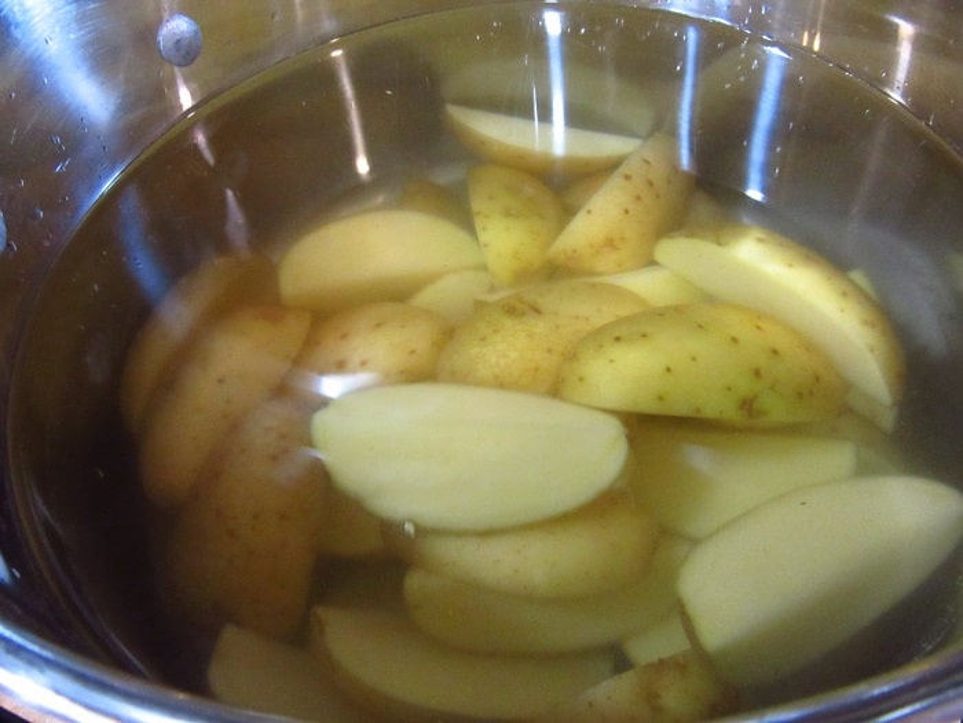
The spot at x=307, y=328 vs the spot at x=954, y=591: is the first one nearer the camera?
Answer: Nope
The sliced potato at x=465, y=455 vs the spot at x=663, y=124: is the first one nearer the camera?
Answer: Yep
Please tell me the depth of the spot at x=498, y=369 as seen from the camera. (in cm) Leave out the unit.
Answer: 40.7
Determine the distance from the spot at x=498, y=369 to the sliced potato at x=465, y=455. (in cm) Leave out the unit.
Answer: 2.9
Estimate the distance that separates the spot at x=307, y=328 and the spot at x=954, y=591. (in cm) Leave out the unit.
Answer: 19.9
